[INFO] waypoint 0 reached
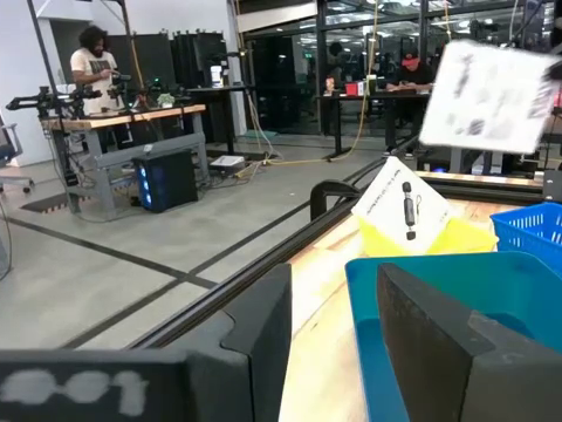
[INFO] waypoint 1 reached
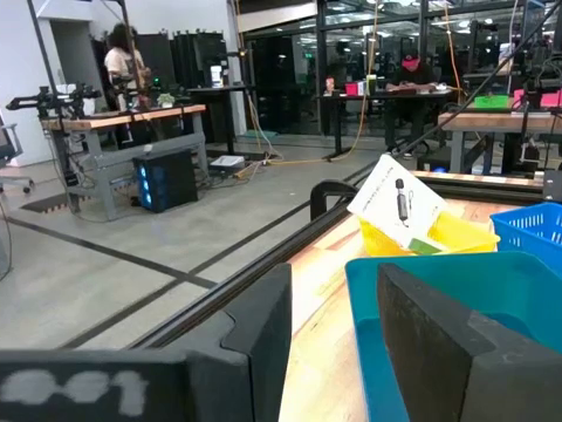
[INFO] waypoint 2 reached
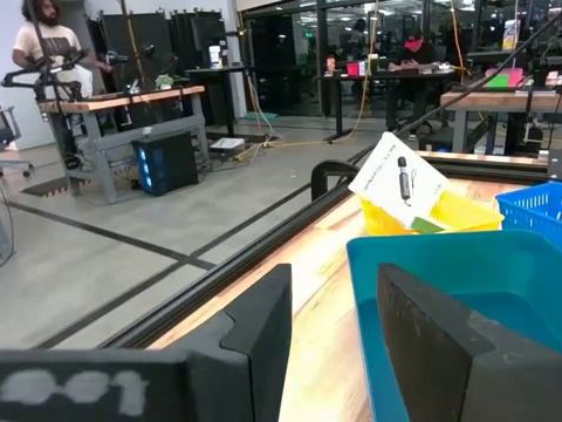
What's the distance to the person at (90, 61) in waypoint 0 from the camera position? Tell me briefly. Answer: Around 9.9 ft.
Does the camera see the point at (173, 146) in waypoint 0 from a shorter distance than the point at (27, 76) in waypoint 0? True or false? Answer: true
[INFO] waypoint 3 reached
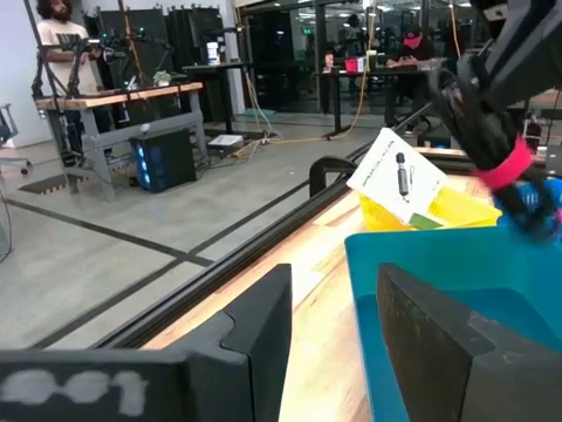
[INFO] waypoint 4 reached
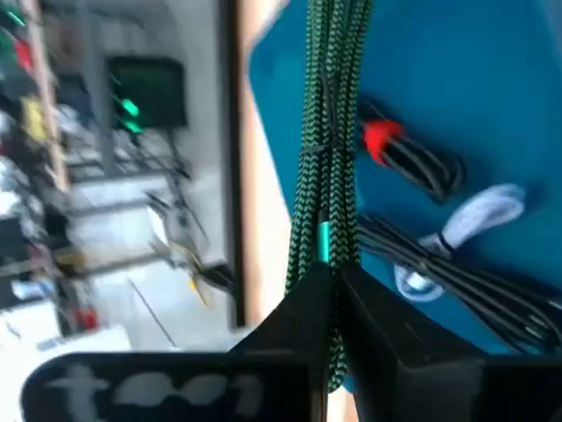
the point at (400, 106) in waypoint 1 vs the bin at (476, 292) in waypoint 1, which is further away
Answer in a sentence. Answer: The point at (400, 106) in waypoint 1 lies farther out.
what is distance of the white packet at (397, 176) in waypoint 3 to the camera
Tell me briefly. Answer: Approximately 1.6 ft.
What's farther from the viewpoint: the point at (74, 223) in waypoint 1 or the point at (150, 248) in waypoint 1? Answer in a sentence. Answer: It's the point at (74, 223) in waypoint 1.
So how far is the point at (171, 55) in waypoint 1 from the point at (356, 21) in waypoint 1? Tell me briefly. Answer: ~6.6 ft
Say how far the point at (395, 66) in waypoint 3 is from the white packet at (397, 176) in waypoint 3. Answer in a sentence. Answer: It's about 10.7 ft.
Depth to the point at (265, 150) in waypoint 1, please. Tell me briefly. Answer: About 15.8 ft from the camera.
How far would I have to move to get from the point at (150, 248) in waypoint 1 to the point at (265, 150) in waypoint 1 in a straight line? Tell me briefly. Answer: Roughly 8.3 ft in a straight line.
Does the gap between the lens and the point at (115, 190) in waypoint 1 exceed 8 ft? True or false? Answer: true
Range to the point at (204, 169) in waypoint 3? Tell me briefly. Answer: 12.5 ft from the camera.
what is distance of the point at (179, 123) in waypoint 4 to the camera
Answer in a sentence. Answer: The camera is 9.0 ft from the point at (179, 123) in waypoint 4.
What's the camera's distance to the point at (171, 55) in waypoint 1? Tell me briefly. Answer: 11.7 ft from the camera.
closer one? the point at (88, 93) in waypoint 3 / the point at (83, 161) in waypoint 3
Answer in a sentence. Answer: That's the point at (88, 93) in waypoint 3.
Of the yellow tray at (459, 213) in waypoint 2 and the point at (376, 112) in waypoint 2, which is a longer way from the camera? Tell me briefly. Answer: The point at (376, 112) in waypoint 2.
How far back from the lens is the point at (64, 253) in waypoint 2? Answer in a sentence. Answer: Its depth is about 8.0 ft.
